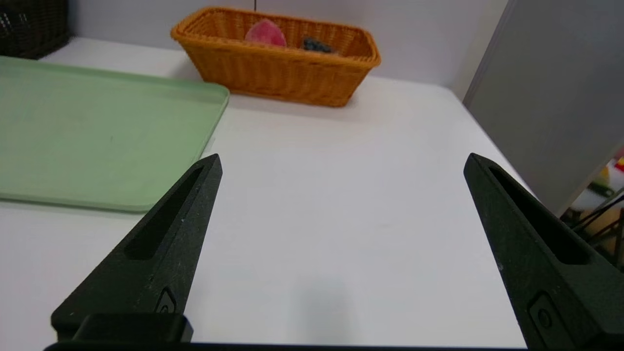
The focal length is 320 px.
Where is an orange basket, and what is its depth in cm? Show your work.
Location: (289, 73)
Opposite edges: (179, 42), (369, 70)
Size in the image = sqrt((369 - 179)^2 + (70 - 42)^2) = 192 px
True size ≈ 25.3 cm
Depth = focal length * true size / size in the image = 320 * 25.3 / 192 = 42.2 cm
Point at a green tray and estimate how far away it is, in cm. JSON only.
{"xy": [107, 130], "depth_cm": 36.1}
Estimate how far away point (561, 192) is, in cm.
76.7
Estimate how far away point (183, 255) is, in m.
0.084
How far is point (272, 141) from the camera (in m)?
0.398
